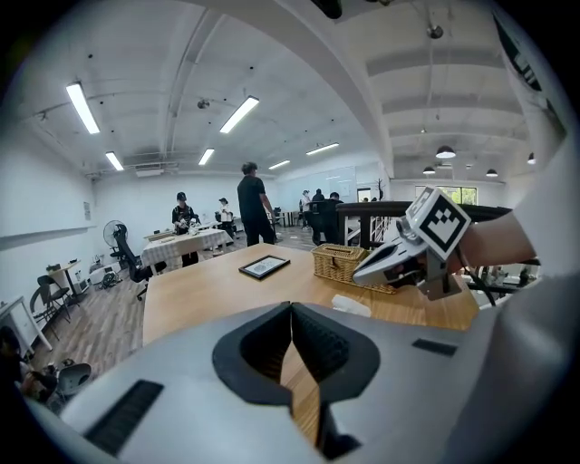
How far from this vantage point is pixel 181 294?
44.9cm

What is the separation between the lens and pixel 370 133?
1891 millimetres

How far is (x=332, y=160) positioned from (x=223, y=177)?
5.009m

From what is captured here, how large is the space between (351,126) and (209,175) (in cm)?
613.6

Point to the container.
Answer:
(351, 305)

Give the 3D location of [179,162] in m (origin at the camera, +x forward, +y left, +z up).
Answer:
(3.959, 4.112, 2.683)

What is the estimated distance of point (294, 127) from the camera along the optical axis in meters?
4.092

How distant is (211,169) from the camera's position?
5.211m

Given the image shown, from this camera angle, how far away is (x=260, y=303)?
409 millimetres

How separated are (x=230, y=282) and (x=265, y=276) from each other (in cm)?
15.6

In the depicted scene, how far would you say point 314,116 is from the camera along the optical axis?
347.4cm

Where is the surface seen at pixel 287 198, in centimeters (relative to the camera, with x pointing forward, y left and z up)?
(672.2, 12.3, 182.4)

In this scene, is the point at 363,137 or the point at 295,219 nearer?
the point at 363,137

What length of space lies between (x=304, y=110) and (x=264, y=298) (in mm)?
4714

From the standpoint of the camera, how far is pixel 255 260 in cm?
76.5

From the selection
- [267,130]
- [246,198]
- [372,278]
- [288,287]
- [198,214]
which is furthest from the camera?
[198,214]

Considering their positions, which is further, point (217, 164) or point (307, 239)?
point (217, 164)

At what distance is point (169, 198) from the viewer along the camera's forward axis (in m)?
4.333
